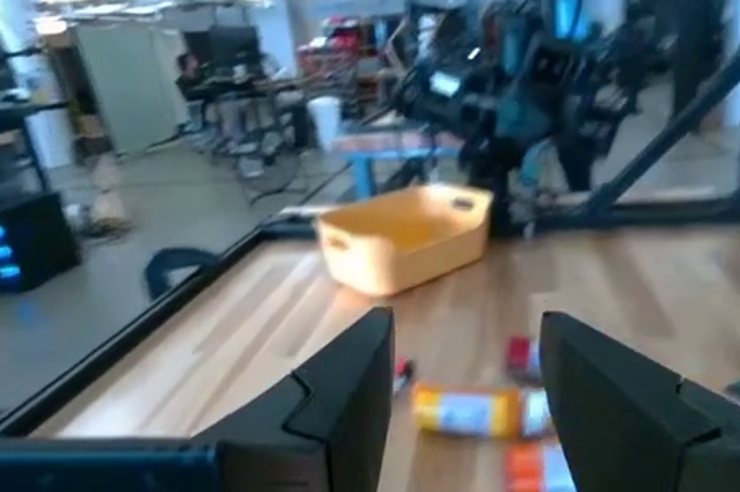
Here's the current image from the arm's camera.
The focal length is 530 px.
The separation between the fingertips and the white label near (466, 409) measures 27.6 centimetres.
